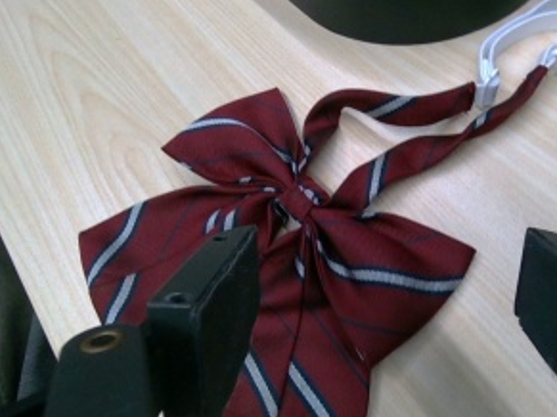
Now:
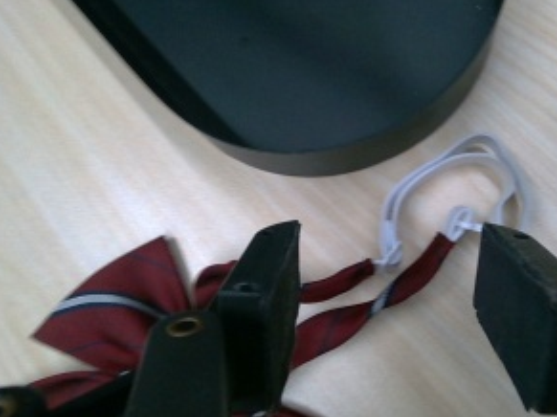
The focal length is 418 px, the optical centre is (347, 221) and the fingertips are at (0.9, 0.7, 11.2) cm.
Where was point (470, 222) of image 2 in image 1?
out of view
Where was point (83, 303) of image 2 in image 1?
[209, 124]
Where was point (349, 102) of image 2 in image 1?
out of view
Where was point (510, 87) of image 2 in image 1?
out of view
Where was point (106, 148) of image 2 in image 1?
[226, 33]
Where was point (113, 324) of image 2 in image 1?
[235, 143]
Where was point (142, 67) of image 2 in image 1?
out of view
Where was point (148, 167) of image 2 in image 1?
[263, 44]
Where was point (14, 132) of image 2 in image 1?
[145, 26]
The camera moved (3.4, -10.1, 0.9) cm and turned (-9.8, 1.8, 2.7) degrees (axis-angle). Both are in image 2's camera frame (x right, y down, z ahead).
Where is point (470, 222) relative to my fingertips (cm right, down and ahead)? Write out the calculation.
In image 1: out of view, so can't triangulate
Depth by eye ≈ 16.1 cm
Right of the camera = (x − centre x) × depth / focal length = (470 − 347) × 16.1 / 418 = 4.7 cm
Down from the camera = (y − centre y) × depth / focal length = (222 − 221) × 16.1 / 418 = 0.0 cm
Offset = (right, down, depth) − fingertips = (4.7, 0.0, 16.1) − (0.9, 0.7, 11.2) = (3.8, -0.7, 4.9) cm
Is that point where the fingertips would close? no
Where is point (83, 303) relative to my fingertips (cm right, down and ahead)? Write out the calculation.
In image 1: (209, 124)
Lens distortion: small
Corrected for the turn = (209, 124) rotated by (9.8, -1.8, -2.7) degrees = (180, 51)
Parallax in y = 51 − 303 = -252 px
Pixels from centre = 51 − 221 = -170 px
Depth = (focal length × move down − pixels from centre × move ahead) / parallax = (418 × (-10.1) − (-170) × 0.9) / (-252) = (-4221.8 − (-153)) / (-252) = -4068.8 / (-252) = 16.1 cm
Right of the camera ≈ -10.3 cm
Down from the camera ≈ 3.2 cm
Offset = (right, down, depth) − fingertips = (-10.3, 3.2, 16.1) − (0.9, 0.7, 11.2) = (-11.2, 2.5, 4.9) cm
Is that point where the fingertips would close? no
